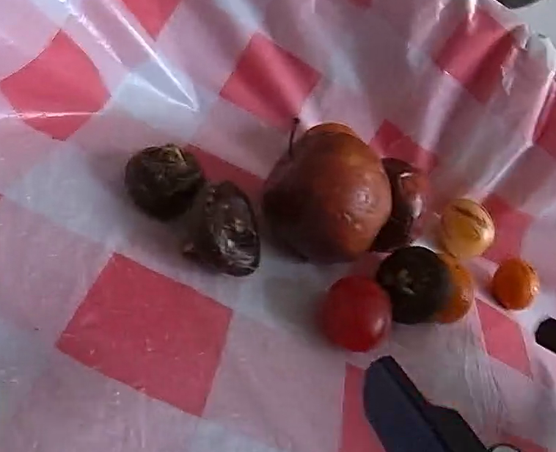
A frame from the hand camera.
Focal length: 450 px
Camera distance of pixel (405, 206)?
A. 12 centimetres
B. 101 centimetres
C. 25 centimetres
D. 50 centimetres
=> C.
Looking at this photo, would you say pixel (156, 171) is nearer to the camera than pixel (101, 337)?
A. No
B. Yes
=> A.
Pixel (319, 186) vs pixel (504, 387): is the first one farther from the camera?
A. No
B. Yes
=> A.
I need to know which of pixel (240, 86) and pixel (401, 202) is farther from the camera.
A. pixel (401, 202)
B. pixel (240, 86)
=> B.
